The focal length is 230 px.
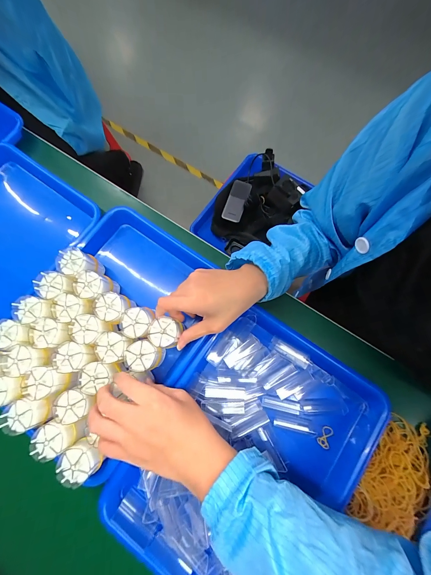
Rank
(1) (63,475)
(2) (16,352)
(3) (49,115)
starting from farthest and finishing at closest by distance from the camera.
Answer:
(3) (49,115) → (2) (16,352) → (1) (63,475)

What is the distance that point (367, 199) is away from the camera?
256 millimetres

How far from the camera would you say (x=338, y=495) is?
28.8cm

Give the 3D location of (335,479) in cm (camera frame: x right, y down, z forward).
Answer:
(15.2, 24.4, 29.6)

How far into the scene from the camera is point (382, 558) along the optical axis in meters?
0.180

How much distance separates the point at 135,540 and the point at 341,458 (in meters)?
0.273

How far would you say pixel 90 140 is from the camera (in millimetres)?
879

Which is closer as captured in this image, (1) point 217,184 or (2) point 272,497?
(2) point 272,497

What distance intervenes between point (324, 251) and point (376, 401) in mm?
220

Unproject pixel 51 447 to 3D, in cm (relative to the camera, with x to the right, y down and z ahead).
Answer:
(-18.9, 18.5, 26.9)

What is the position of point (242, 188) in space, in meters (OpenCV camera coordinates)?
(0.076, -0.278, 0.652)

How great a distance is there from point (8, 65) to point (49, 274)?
0.699 meters

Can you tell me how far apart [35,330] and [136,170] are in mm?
1163

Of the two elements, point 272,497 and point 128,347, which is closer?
point 272,497

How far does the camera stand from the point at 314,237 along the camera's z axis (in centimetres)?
36.8

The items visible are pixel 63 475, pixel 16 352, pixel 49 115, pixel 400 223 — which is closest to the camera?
pixel 400 223

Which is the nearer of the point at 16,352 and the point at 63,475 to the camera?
the point at 63,475

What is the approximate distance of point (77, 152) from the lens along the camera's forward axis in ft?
2.748

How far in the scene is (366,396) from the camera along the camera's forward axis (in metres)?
0.311

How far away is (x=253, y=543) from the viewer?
187mm

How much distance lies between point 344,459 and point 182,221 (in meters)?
1.312

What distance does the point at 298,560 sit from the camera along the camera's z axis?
0.177 meters

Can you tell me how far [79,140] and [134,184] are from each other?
1.409ft
